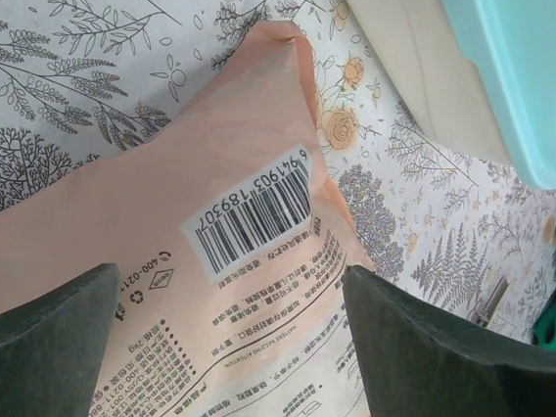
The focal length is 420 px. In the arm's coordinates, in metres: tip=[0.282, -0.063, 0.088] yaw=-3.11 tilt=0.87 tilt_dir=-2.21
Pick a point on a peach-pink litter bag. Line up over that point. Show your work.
Peach-pink litter bag: pixel (213, 213)
Where the gripper would land: (196, 254)
Error right in the picture ≈ 0.010 m
Error up in the picture ≈ 0.016 m
Picture right, in the arm's axes = (cos(yaw), sin(yaw)) = (cos(-3.11), sin(-3.11)) = (-1.000, -0.032)
Picture up, in the arm's axes = (-sin(yaw), cos(yaw)) = (0.032, -1.000)
Move = error right × picture right + error up × picture up = 0.010 × (-1.000, -0.032) + 0.016 × (0.032, -1.000) = (-0.009, -0.016) m
Goal = tip + move = (0.282, -0.063) + (-0.009, -0.016) = (0.273, -0.079) m
Distance to move = √((-0.009)² + (-0.016)²) = 0.018 m
Lined up to begin with (within 0.02 m)? 0.018 < 0.02, so yes
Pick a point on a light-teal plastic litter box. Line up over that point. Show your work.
Light-teal plastic litter box: pixel (517, 74)
Where the gripper would land: (196, 254)
Error right in the picture ≈ 0.167 m
Error up in the picture ≈ 0.076 m
Picture right, in the arm's axes = (cos(yaw), sin(yaw)) = (cos(-3.11), sin(-3.11)) = (-1.000, -0.032)
Picture up, in the arm's axes = (-sin(yaw), cos(yaw)) = (0.032, -1.000)
Move = error right × picture right + error up × picture up = 0.167 × (-1.000, -0.032) + 0.076 × (0.032, -1.000) = (-0.165, -0.081) m
Goal = tip + move = (0.282, -0.063) + (-0.165, -0.081) = (0.117, -0.144) m
Distance to move = √((-0.165)² + (-0.081)²) = 0.184 m
Lined up to begin with (within 0.02 m)? 0.184 ≥ 0.02, so no
